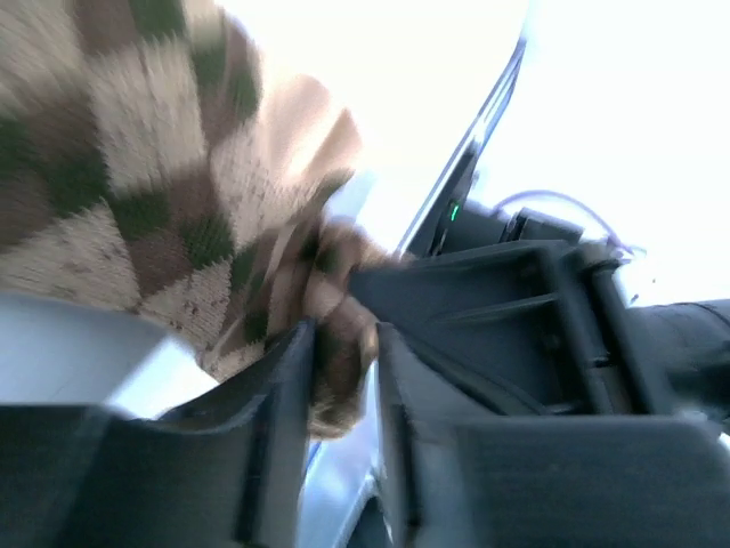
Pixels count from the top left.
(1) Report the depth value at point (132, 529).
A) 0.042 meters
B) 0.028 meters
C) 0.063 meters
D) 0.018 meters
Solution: A) 0.042 meters
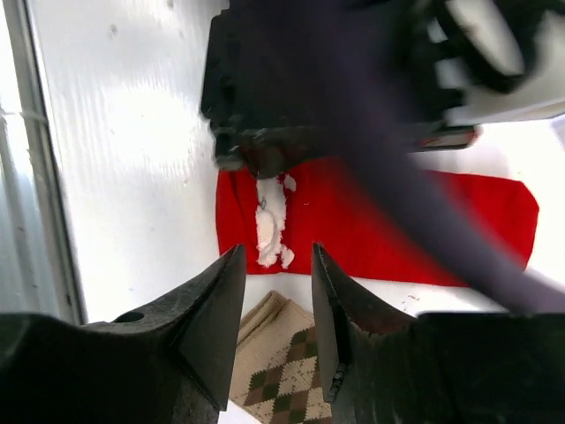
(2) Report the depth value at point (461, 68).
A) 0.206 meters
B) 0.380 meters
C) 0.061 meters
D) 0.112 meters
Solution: D) 0.112 meters
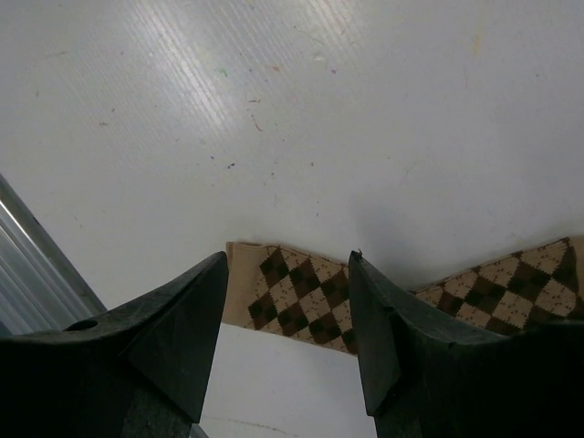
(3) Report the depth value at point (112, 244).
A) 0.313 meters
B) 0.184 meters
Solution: A) 0.313 meters
